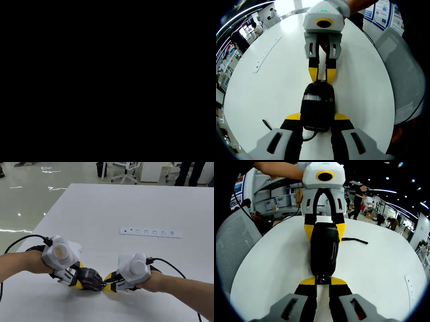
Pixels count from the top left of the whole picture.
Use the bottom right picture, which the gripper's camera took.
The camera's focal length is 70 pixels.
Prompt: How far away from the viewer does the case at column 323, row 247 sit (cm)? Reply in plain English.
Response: Looking through the camera, the case at column 323, row 247 is about 10 cm away.

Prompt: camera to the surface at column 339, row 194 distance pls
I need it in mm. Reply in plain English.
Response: The surface at column 339, row 194 has a depth from the camera of 122 mm.

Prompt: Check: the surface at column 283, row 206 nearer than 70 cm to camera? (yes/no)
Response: no

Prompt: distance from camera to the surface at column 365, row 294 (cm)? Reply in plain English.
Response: The distance from the camera to the surface at column 365, row 294 is 9 cm.

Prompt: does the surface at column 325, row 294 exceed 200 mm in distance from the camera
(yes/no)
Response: no

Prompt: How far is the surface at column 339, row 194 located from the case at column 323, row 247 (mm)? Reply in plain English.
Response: The straight-line distance between the surface at column 339, row 194 and the case at column 323, row 247 is 115 mm.

